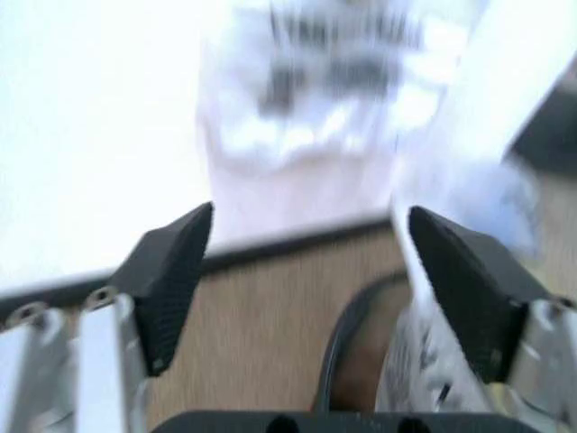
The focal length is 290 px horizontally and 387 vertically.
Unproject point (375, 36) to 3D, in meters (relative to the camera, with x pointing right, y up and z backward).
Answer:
(0.103, 0.158, -0.335)

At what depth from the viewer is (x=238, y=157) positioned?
31.8 centimetres

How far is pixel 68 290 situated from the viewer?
16.55 inches

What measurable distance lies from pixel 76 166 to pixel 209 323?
25.6cm

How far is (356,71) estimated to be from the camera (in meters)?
0.349

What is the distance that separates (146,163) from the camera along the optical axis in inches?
13.51

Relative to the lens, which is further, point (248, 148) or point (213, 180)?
point (213, 180)

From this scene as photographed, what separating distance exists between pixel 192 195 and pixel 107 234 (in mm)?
116

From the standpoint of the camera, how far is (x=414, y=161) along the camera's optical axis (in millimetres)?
545

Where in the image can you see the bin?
(346, 334)

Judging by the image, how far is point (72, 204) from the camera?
0.340 meters

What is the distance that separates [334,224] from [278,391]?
0.818ft

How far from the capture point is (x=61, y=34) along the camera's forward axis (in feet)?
0.792

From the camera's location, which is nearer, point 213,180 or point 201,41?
point 201,41

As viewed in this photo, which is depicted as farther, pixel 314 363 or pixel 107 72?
pixel 314 363

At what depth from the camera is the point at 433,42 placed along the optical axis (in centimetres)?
35.2

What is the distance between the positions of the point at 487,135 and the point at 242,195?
1.662 feet

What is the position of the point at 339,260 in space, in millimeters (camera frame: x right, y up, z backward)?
(108, -61, -595)
